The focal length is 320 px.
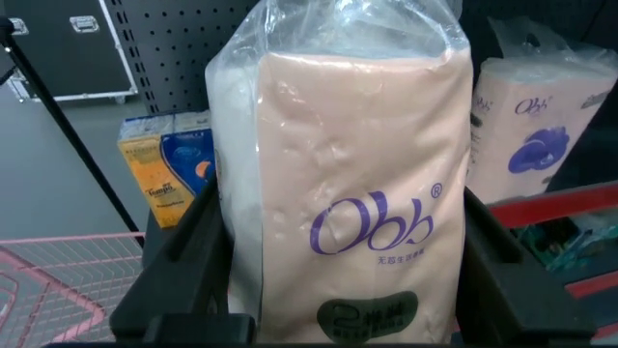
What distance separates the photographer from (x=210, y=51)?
52.5cm

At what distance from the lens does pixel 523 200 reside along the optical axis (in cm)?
43.0

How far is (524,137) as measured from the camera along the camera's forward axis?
1.243 feet

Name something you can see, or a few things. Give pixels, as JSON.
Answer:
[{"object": "beige wrapped tissue pack", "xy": [357, 193]}]

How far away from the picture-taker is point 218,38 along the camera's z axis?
20.26 inches

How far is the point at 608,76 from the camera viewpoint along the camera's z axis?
347 mm
